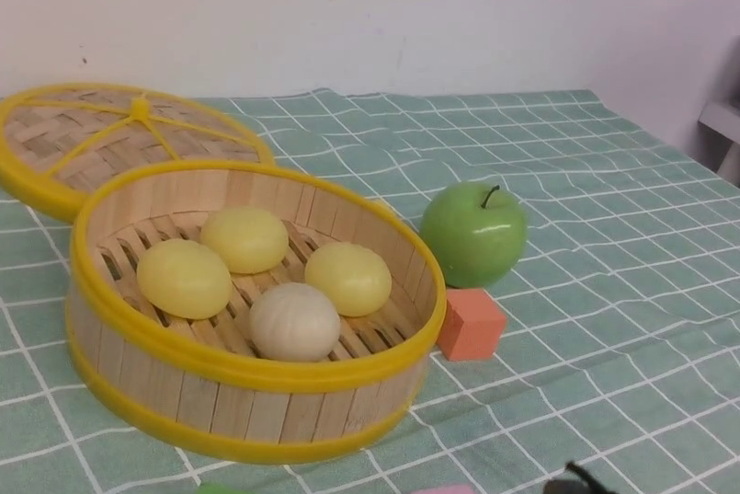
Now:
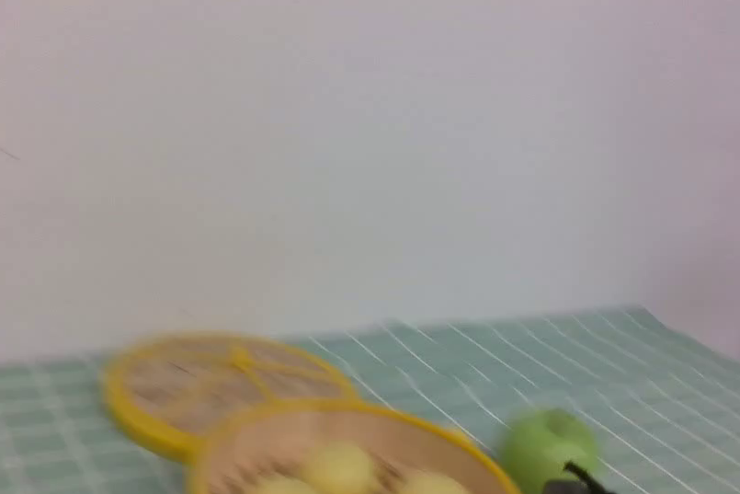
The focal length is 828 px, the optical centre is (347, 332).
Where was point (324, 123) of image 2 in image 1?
out of view
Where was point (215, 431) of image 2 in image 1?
[104, 185]
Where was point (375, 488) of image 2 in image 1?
[286, 256]
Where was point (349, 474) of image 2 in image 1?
[258, 241]
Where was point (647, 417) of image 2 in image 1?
[580, 202]
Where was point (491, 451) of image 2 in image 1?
[414, 226]
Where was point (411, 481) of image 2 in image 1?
[326, 252]
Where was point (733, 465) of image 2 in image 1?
[660, 252]
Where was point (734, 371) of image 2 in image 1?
[672, 160]
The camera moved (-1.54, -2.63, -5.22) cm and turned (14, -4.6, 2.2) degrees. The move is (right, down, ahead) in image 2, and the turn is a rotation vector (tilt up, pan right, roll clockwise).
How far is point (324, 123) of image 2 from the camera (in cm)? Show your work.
Match in image 1: out of view, so can't triangulate
Estimated depth ≈ 80.0 cm
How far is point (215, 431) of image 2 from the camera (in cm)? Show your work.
Match in image 1: (104, 185)
Lens distortion: small
Corrected for the turn = (104, 185) rotated by (-14, 4.6, -2.2) degrees = (176, 398)
Parallax in x = 176 − 215 = -39 px
Pixels from centre = 176 − 347 = -171 px
Depth = (focal length × move right − pixels from centre × move ahead) / parallax = (828 × (-1.54) − (-171) × (-5.22)) / (-39) = (-1275.12 − 892.62) / (-39) = -2167.74 / (-39) = 55.6 cm
